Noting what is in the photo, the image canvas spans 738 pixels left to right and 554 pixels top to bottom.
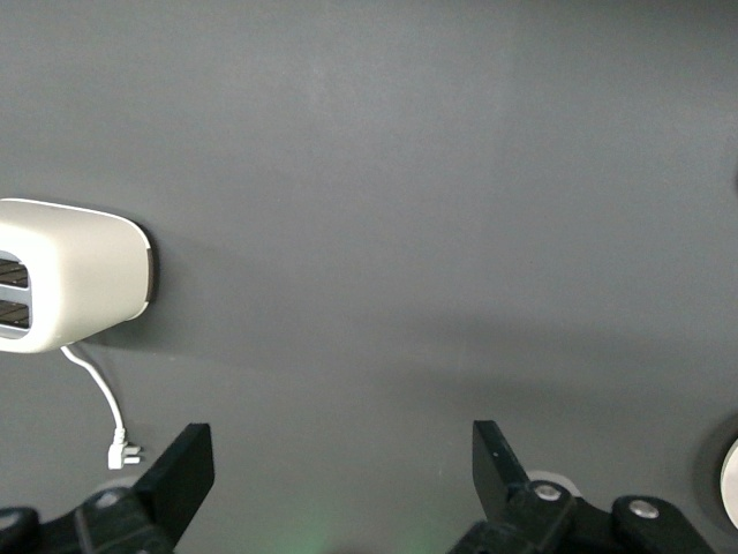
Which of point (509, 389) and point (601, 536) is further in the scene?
point (509, 389)

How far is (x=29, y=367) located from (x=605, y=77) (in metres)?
0.822

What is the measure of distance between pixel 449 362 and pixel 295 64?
1.295 feet

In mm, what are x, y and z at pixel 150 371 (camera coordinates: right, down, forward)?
(-302, 121, 605)

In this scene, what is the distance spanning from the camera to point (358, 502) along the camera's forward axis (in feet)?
2.004

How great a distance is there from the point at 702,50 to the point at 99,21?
66.3cm

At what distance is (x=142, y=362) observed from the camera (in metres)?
0.604

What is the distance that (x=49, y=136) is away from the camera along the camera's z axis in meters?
0.553

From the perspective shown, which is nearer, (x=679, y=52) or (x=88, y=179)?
(x=679, y=52)

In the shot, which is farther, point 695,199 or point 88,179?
point 88,179

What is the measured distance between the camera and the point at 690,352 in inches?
20.43

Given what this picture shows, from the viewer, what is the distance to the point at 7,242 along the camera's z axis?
419mm

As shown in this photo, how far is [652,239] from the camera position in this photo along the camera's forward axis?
49.8 cm

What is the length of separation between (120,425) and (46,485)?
7.02 inches

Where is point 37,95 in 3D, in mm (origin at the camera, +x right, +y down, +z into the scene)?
(-411, -229, 544)

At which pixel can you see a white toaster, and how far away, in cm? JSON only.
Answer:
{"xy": [70, 289], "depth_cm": 43.6}

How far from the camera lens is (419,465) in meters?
0.588

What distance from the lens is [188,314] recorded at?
581 millimetres
